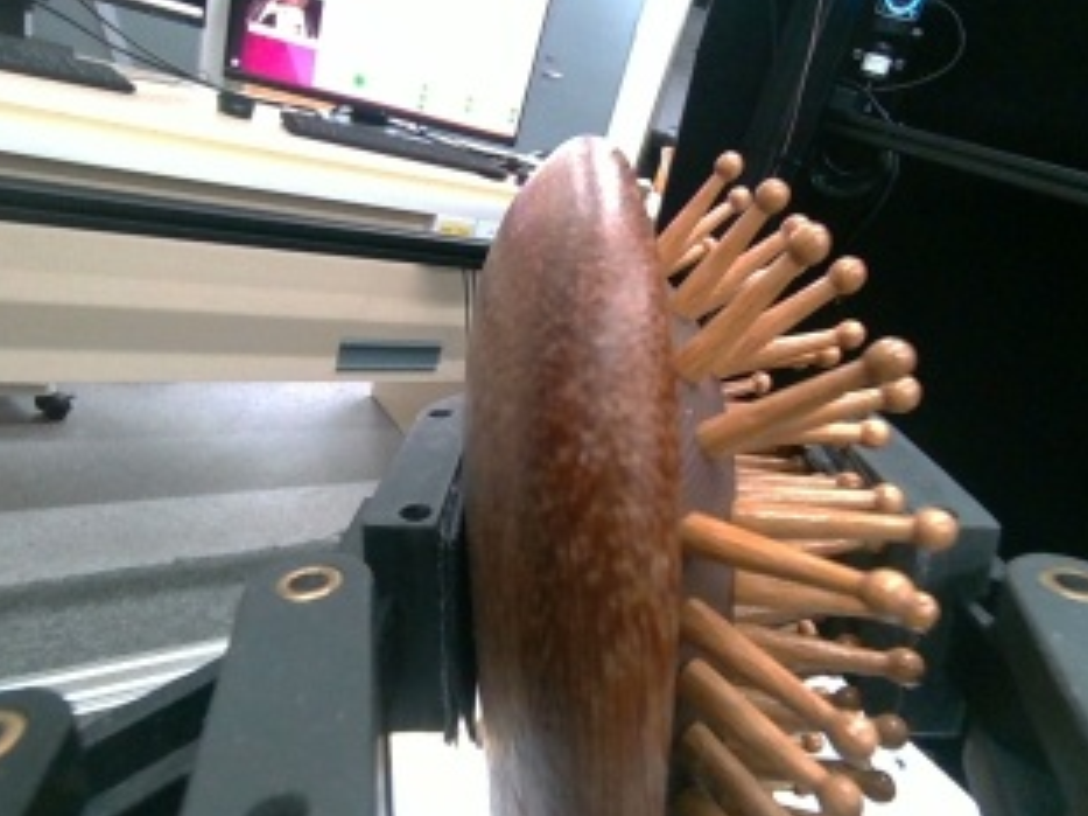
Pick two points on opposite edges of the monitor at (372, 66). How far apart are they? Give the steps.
Actual span ≈ 62.6 cm
Endpoints: (225, 66), (533, 66)
Apparent span = 533 − 225 = 308 px
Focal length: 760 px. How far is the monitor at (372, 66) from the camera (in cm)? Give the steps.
Distance = focal length × actual span / apparent span = 760 × 62.6 / 308 = 154.5 cm
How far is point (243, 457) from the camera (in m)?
1.689
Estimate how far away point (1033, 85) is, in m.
1.088
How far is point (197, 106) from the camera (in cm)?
129.6
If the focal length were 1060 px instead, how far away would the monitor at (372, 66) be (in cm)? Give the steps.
Distance = focal length × actual span / apparent span = 1060 × 62.6 / 308 = 215.4 cm
